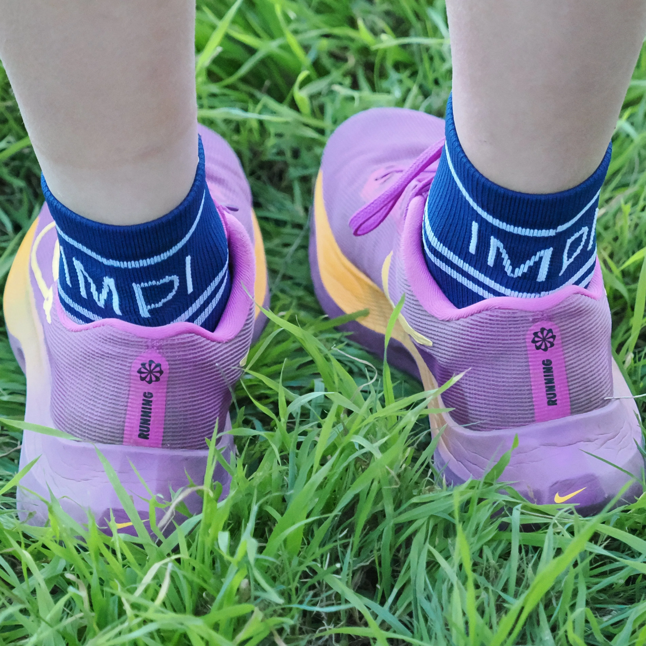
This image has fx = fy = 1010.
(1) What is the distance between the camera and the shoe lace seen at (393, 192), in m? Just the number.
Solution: 0.507
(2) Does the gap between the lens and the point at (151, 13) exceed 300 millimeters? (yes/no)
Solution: Yes
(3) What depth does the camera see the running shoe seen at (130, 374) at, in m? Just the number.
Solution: 0.433
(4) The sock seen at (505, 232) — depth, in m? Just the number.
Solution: 0.426
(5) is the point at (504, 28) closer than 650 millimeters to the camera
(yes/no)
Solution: Yes
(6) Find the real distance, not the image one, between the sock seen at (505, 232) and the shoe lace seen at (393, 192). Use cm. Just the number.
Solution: 9.5
